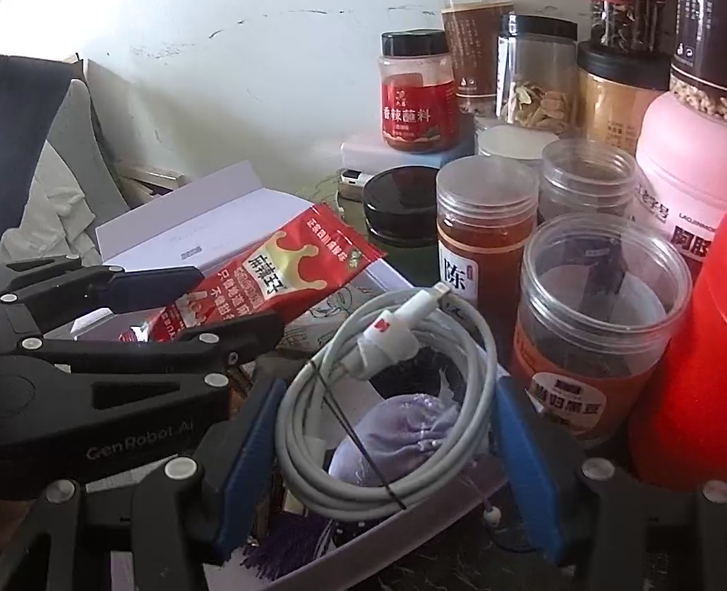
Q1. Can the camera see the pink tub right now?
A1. Yes

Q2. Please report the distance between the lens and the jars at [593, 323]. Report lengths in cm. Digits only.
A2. 15.9

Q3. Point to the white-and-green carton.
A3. No white-and-green carton in view

